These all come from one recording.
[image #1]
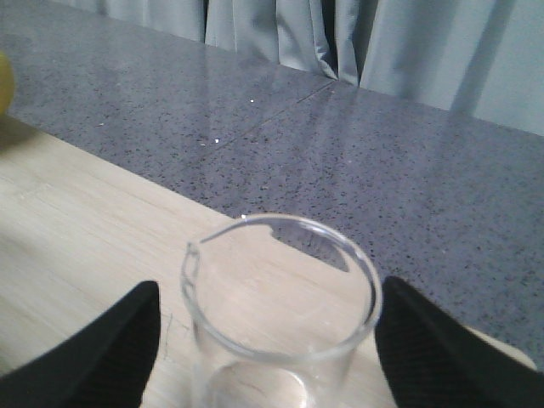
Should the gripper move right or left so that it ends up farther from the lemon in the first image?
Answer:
right
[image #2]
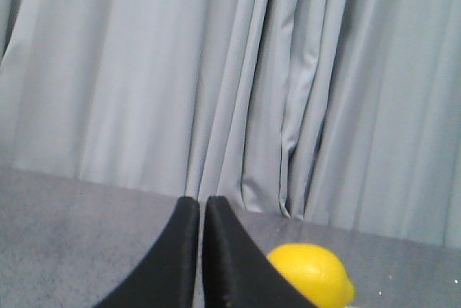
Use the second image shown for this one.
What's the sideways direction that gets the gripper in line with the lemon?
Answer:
right
